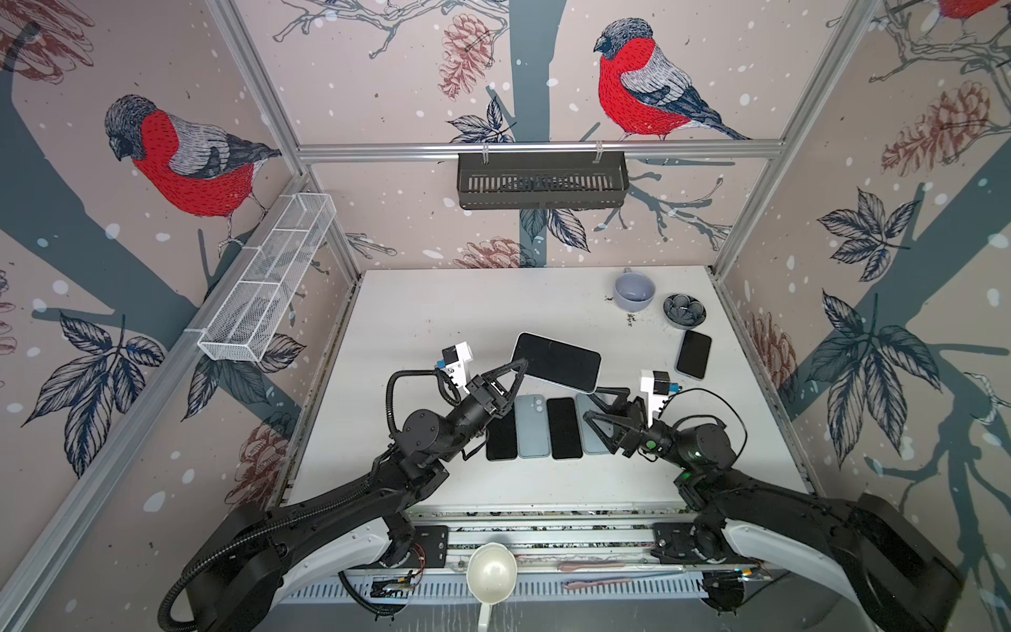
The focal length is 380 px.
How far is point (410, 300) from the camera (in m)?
1.178
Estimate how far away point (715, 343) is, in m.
1.081
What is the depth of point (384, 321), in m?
1.129
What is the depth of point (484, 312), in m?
1.155
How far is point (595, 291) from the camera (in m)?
1.190
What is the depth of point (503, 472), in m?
0.844
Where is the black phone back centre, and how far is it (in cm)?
(565, 440), 88.4 cm
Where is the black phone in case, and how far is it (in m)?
(498, 447), 0.871 m
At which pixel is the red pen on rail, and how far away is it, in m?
(592, 583), 0.696 m
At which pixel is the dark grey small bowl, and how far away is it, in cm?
(683, 310), 111.7 cm
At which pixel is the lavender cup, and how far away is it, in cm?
(634, 292), 114.6 cm
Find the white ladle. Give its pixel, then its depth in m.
(491, 568), 0.714 m
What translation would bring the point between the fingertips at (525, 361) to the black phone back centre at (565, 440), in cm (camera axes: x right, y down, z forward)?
9.8, 21.6, 22.6
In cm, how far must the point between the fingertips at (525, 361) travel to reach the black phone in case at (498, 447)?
31.7
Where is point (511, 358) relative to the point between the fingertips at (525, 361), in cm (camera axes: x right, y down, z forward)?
-2.4, -0.4, 0.0
